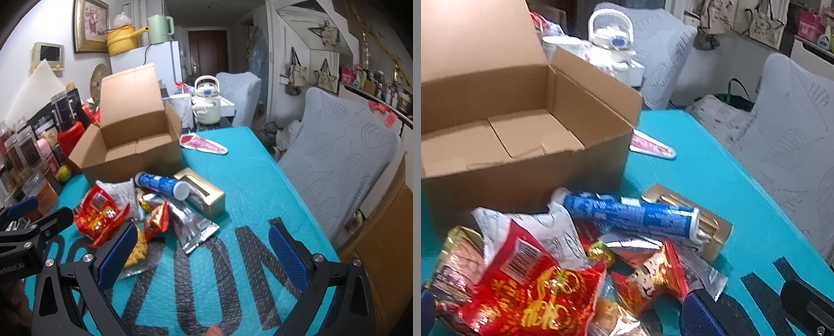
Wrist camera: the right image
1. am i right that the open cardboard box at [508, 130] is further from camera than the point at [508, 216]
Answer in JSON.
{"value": true}
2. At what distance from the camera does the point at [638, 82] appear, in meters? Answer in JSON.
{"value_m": 0.756}
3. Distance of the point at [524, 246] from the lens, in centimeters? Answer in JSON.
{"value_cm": 19.7}
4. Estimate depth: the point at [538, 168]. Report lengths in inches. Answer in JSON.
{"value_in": 10.6}
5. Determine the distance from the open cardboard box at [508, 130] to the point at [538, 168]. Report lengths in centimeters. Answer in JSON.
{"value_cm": 19.7}
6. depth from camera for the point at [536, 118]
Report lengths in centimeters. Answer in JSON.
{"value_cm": 47.8}
